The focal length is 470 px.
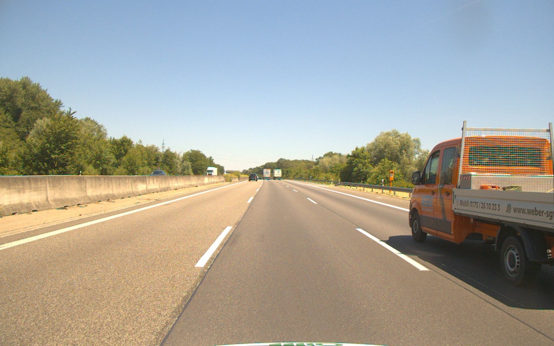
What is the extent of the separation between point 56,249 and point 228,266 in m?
3.58

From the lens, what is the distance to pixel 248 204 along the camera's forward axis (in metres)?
22.4

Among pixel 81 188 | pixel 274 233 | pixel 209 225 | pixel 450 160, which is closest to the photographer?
pixel 450 160

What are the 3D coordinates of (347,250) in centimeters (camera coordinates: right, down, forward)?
(133, 154, 933)

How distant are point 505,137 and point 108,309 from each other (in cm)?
652

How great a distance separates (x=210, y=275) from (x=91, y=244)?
379 centimetres

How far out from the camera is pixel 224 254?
8.65 m

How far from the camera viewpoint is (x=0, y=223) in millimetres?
12448

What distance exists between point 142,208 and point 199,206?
2.64 metres

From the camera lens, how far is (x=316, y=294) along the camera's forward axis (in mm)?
5951

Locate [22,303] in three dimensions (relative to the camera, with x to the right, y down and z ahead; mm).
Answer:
(-2951, 1448, 5307)

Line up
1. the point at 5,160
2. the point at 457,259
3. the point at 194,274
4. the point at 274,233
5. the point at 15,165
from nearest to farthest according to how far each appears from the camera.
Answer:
the point at 194,274 < the point at 457,259 < the point at 274,233 < the point at 5,160 < the point at 15,165

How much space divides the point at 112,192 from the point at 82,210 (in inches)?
283

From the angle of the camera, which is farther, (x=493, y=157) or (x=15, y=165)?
(x=15, y=165)

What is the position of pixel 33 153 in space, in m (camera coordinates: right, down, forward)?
(-33.43, -2.10, 62.82)

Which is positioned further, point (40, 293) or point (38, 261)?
point (38, 261)

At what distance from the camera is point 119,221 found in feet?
46.2

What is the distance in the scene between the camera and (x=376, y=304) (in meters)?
5.52

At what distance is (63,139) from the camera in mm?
65326

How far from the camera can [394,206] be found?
22819 millimetres

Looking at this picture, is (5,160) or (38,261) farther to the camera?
(5,160)

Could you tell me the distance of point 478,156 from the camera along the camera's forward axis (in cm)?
806

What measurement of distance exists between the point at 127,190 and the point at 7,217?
12741 millimetres
